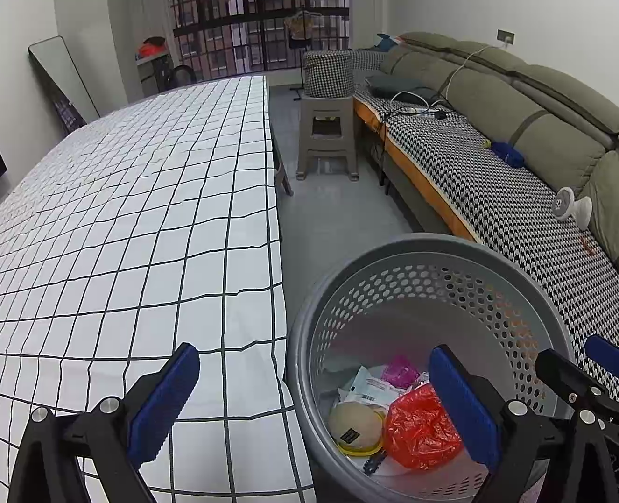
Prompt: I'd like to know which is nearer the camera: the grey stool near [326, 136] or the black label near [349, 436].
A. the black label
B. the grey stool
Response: A. the black label

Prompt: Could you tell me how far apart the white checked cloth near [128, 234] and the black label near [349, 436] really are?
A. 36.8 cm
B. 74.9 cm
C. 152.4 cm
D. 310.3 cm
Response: A. 36.8 cm

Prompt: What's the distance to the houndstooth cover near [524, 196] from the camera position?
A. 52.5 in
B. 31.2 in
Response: B. 31.2 in

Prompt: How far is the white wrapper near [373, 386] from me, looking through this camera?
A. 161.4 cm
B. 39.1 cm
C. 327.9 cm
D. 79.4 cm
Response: B. 39.1 cm

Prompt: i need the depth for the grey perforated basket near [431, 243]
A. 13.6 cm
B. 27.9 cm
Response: B. 27.9 cm

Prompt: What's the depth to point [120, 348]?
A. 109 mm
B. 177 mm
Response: B. 177 mm

